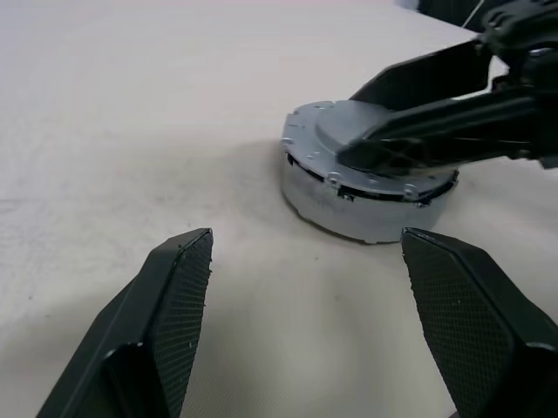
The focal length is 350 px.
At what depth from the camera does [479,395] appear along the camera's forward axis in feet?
0.21

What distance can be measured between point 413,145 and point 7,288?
163 mm

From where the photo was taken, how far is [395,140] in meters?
0.13

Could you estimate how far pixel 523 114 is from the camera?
0.369ft

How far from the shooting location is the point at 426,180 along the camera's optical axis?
158 millimetres

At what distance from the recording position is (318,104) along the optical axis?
20.7 cm

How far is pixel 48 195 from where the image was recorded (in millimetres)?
168

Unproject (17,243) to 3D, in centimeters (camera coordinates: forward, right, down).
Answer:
(14.6, -11.3, 1.4)

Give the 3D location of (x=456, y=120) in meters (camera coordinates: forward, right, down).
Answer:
(0.119, 0.062, -0.032)

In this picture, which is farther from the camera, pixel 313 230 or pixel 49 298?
pixel 313 230

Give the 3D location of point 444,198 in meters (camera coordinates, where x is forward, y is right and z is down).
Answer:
(0.166, 0.080, -0.006)

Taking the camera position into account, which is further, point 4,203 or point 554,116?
point 4,203

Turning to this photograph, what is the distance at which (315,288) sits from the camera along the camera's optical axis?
0.482 feet

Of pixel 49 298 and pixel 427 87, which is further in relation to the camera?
pixel 427 87

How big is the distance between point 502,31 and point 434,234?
0.323ft

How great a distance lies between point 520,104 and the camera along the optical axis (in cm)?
11.3

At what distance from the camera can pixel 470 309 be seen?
6.7 centimetres

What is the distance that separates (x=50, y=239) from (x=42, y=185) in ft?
0.14

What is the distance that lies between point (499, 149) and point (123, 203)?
0.17m

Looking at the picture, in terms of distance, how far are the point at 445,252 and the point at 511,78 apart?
0.10m

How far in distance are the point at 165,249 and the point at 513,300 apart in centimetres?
7.2
